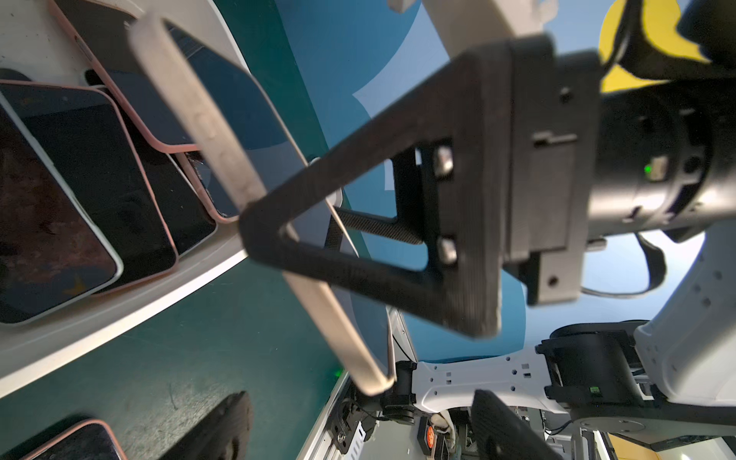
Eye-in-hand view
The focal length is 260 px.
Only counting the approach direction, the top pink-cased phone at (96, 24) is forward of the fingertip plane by 21.2 cm.
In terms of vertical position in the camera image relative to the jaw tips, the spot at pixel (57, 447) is further down.
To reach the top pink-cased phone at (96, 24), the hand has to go left.
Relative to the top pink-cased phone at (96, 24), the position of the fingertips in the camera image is lower.
